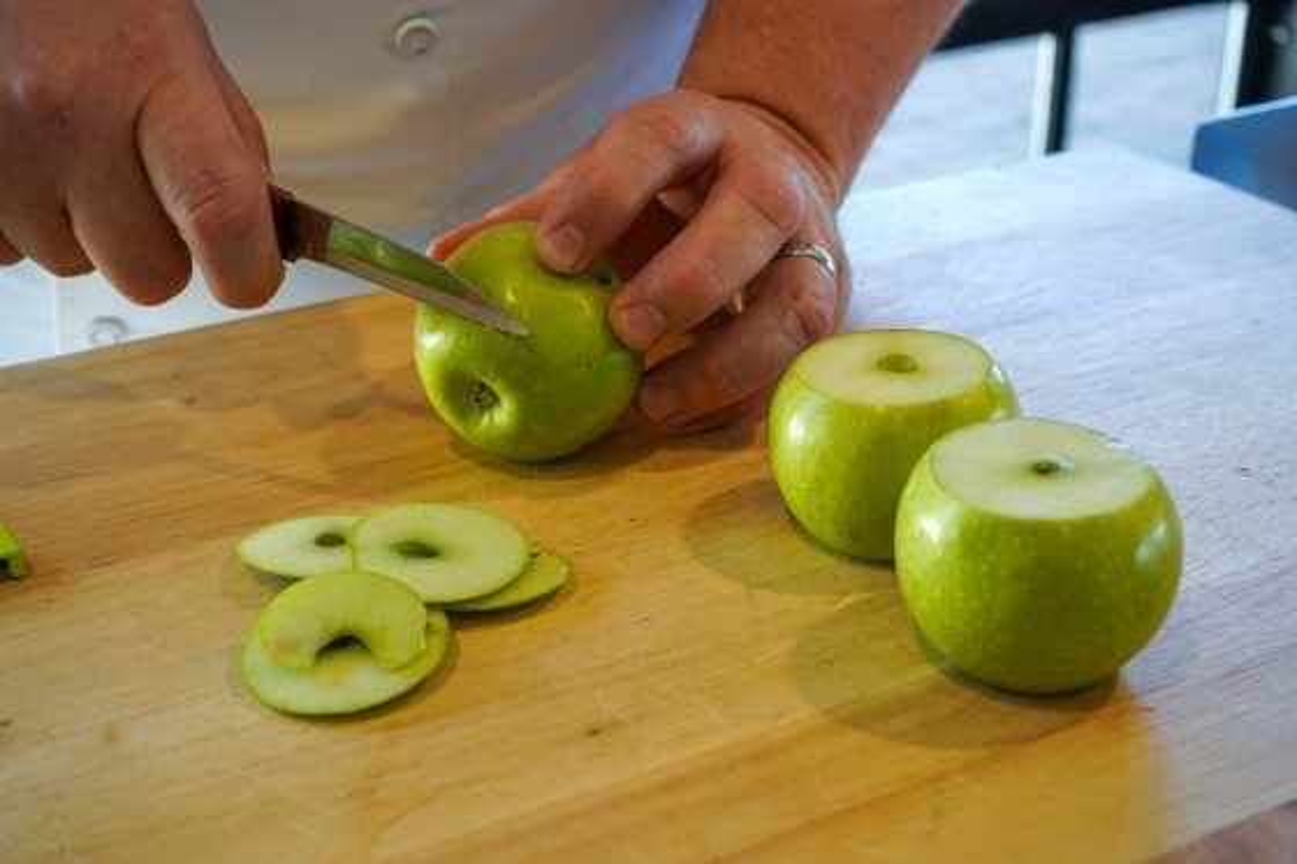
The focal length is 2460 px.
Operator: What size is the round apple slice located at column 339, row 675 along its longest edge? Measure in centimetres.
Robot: Estimated 5.5 cm.
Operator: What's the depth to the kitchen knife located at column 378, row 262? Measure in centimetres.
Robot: Roughly 76.0 cm from the viewpoint.
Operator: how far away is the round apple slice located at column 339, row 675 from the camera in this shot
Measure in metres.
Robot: Depth: 0.686 m.
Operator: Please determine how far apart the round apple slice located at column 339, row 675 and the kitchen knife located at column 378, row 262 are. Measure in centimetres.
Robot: Roughly 14.1 cm.
